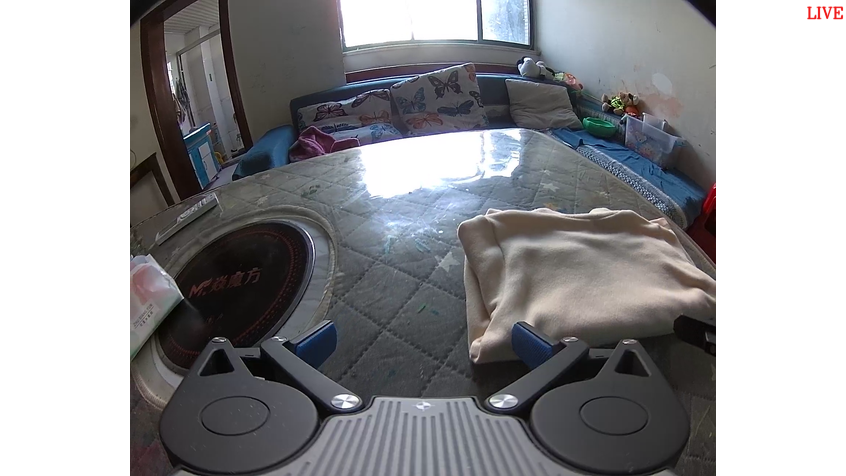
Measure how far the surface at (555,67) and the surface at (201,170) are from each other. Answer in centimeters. 396.7cm
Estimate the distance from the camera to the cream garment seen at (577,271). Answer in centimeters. 20.1cm
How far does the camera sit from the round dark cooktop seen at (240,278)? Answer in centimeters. 25.8cm
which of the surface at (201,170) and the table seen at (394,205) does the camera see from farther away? the surface at (201,170)
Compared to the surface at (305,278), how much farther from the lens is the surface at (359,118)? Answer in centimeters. 127.5cm
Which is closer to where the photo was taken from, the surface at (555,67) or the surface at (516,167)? the surface at (516,167)
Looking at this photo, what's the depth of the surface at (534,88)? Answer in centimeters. 170.7cm
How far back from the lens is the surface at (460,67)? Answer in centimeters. 154.2cm
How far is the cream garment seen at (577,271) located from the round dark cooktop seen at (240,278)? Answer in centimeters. 34.2cm
